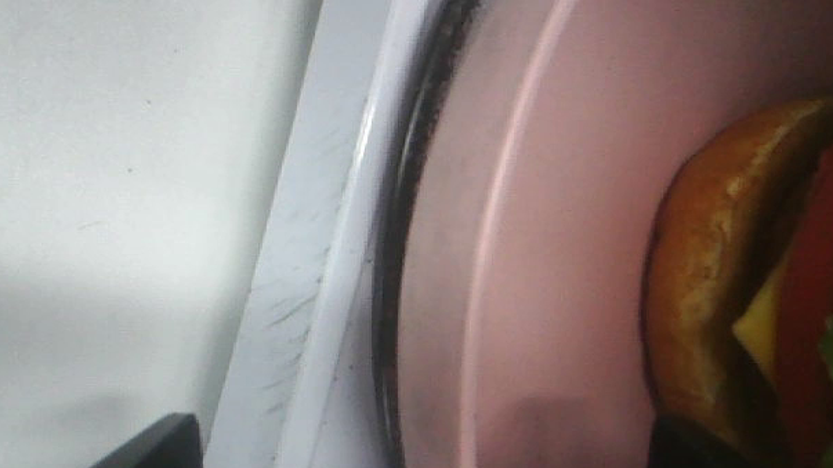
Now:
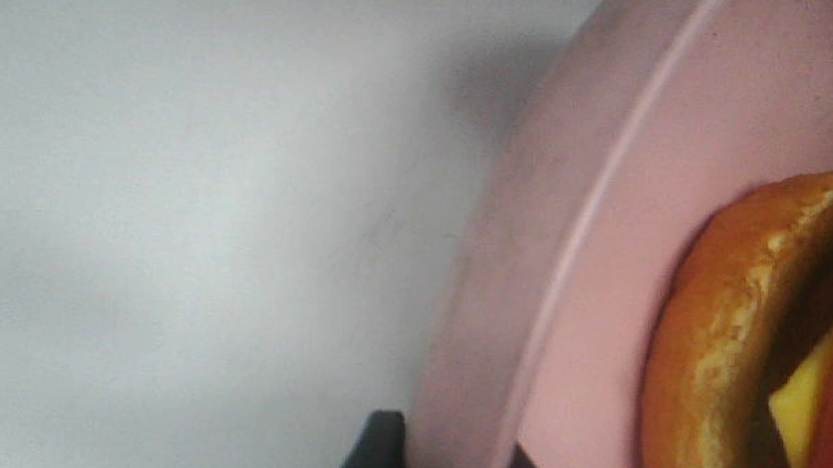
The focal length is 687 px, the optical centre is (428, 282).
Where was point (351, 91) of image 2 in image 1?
out of view
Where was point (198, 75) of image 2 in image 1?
out of view
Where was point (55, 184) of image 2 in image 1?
out of view
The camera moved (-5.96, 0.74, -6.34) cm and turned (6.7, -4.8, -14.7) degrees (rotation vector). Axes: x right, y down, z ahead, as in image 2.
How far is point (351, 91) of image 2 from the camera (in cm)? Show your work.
Match in image 1: out of view, so can't triangulate
Estimated depth ~ 19.1 cm
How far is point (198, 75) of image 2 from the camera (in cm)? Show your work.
Match in image 1: out of view, so can't triangulate
Estimated depth ~ 16.9 cm
